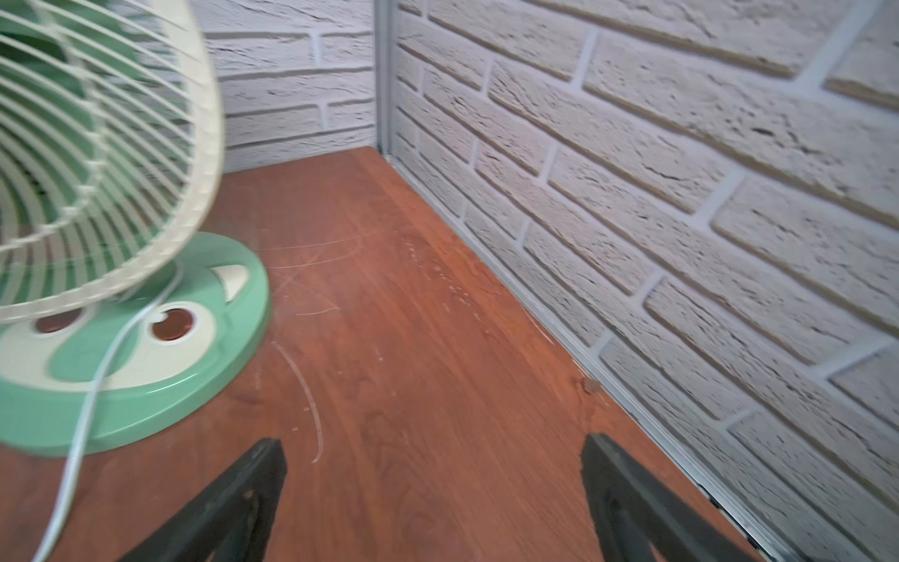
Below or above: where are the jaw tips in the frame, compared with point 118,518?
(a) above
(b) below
a

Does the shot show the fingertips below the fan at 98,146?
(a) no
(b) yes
b

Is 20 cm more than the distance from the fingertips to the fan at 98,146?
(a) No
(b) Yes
a

